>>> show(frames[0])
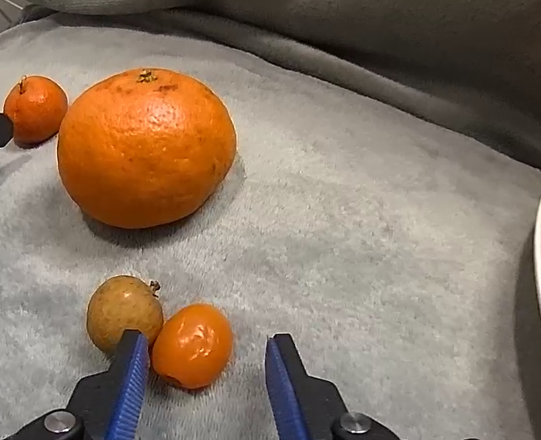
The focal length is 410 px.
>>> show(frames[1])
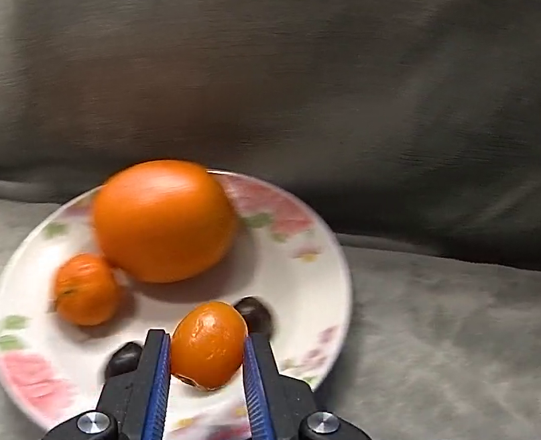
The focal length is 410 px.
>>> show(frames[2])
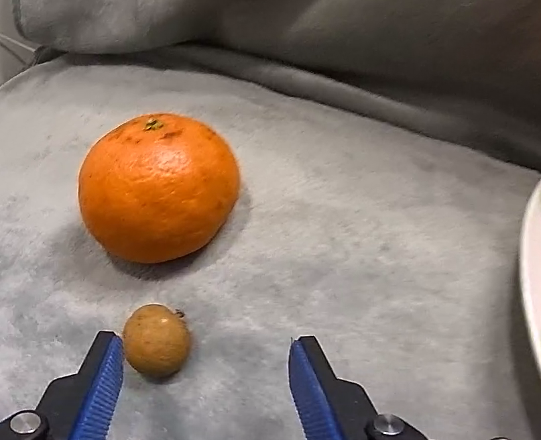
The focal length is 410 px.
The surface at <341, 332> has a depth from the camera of 15.6 cm.
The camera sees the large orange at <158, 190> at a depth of 15.6 cm.
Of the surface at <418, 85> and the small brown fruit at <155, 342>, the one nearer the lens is the small brown fruit at <155, 342>.
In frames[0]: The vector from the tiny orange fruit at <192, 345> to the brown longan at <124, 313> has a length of 2.4 cm.
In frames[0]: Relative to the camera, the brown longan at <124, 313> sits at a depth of 12.2 cm.
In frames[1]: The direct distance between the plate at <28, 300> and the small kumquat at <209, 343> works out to 13.2 cm.
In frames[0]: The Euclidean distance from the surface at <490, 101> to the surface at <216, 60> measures 16.9 cm.
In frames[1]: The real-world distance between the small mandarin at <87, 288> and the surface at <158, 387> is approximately 11.5 cm.
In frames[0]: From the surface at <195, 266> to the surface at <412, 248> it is 8.7 cm.
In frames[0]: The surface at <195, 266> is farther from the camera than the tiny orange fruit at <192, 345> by 3.8 cm.
